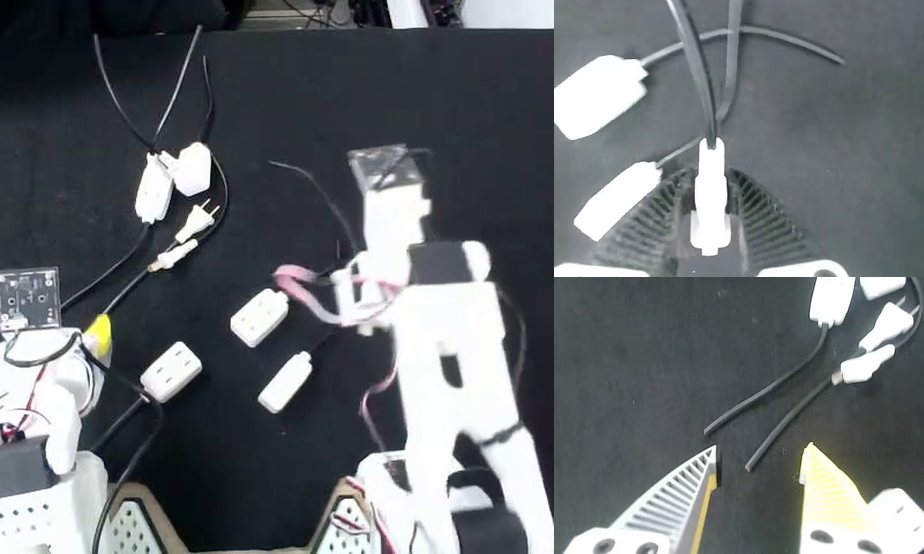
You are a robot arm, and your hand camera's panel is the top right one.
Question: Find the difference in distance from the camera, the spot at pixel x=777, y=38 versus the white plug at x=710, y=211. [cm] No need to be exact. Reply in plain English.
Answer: Taking the white plug at x=710, y=211 as the reference, the spot at pixel x=777, y=38 is farther away by 7 cm.

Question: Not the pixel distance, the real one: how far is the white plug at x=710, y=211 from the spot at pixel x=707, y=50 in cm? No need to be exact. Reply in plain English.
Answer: The distance of the white plug at x=710, y=211 from the spot at pixel x=707, y=50 is about 11 cm.

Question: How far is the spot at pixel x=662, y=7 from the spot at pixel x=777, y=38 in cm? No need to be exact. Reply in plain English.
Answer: The spot at pixel x=662, y=7 and the spot at pixel x=777, y=38 sit about 7 cm from each other.

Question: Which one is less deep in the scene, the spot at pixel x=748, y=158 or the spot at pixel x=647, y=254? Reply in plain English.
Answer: Of the spot at pixel x=647, y=254 and the spot at pixel x=748, y=158, the one nearer the lens is the spot at pixel x=647, y=254.

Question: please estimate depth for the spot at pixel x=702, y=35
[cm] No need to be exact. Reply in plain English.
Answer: The depth at the spot at pixel x=702, y=35 is 18 cm.

